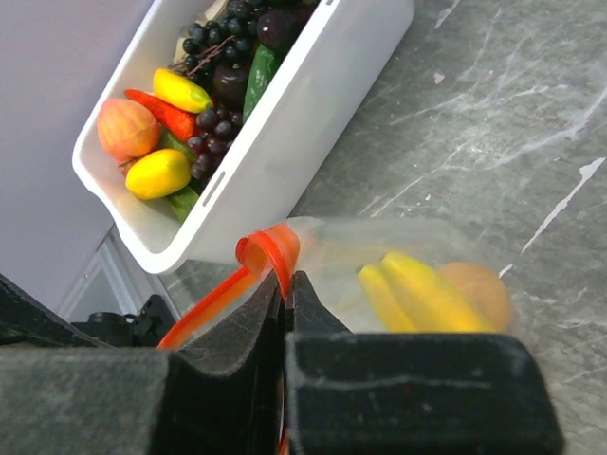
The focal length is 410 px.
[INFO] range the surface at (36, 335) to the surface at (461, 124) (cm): 39.6
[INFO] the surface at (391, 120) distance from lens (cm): 46.1
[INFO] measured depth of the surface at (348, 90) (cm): 44.5
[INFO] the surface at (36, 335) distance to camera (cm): 14.1
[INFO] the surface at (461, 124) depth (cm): 41.2
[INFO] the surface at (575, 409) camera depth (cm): 30.3
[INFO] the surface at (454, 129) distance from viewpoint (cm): 41.5
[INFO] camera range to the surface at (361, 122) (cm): 48.2
